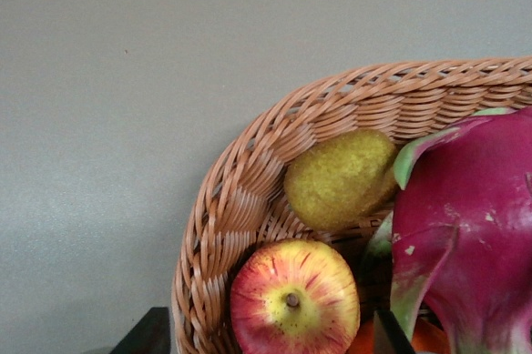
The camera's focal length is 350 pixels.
1. Looking at the image, is the rough yellow-green fruit at pixel (339, 180) to the left or to the right of the gripper's fingertips?
right
2. From the camera's view, compared with the apple at pixel (294, 296), is the basket at pixel (407, 100) right or left?
right
3. Retreating from the rough yellow-green fruit at pixel (339, 180): gripper down or up in the image?
down
4. Which way, up or down in the image, would the rough yellow-green fruit at pixel (339, 180) have to slide to end up at the apple at pixel (294, 296)?
down
